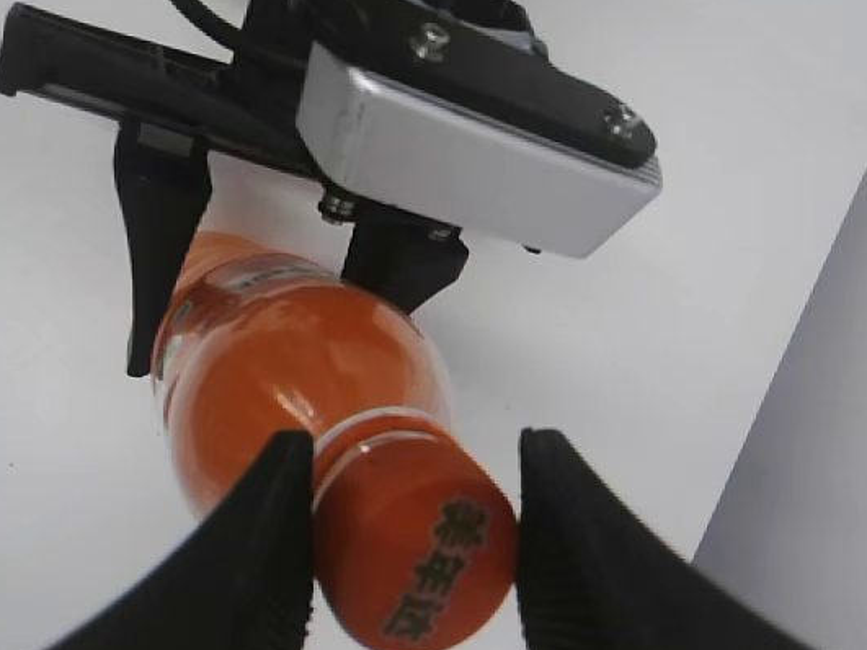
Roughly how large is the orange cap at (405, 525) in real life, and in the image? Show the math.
Physical span ≈ 3.0 cm
Endpoints: (364, 443), (462, 639)
Span in the image = √((462 - 364)² + (639 - 443)²) = 219 px
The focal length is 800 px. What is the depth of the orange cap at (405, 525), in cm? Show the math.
Depth = focal length · physical span / span in the image = 800 · 3.0 / 219 = 11.0 cm
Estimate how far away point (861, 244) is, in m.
0.489
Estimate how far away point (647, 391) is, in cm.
41.6
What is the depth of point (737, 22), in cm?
40.2
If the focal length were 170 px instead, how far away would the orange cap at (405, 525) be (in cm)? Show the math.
Depth = focal length · physical span / span in the image = 170 · 3.0 / 219 = 2.3 cm
